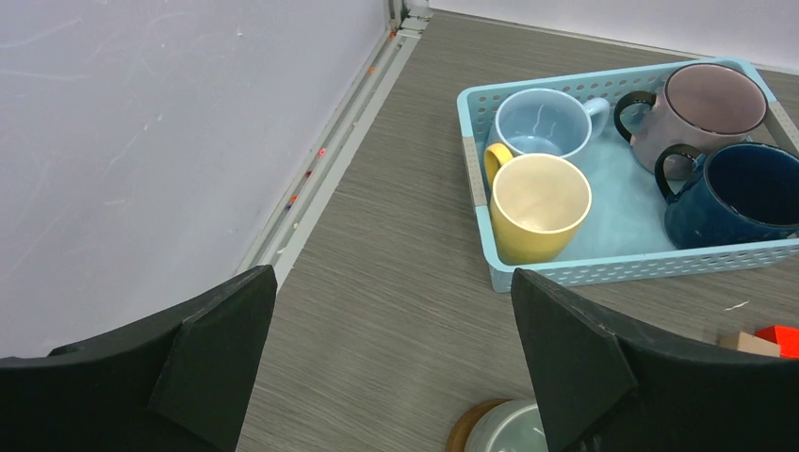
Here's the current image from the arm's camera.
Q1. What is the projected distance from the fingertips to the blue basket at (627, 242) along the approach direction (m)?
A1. roughly 0.173 m

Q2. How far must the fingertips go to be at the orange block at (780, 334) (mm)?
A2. roughly 385 mm

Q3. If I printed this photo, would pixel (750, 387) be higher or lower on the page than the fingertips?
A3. lower

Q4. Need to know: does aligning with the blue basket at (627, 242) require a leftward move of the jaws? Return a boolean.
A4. false

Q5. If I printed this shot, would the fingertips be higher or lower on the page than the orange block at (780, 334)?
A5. higher

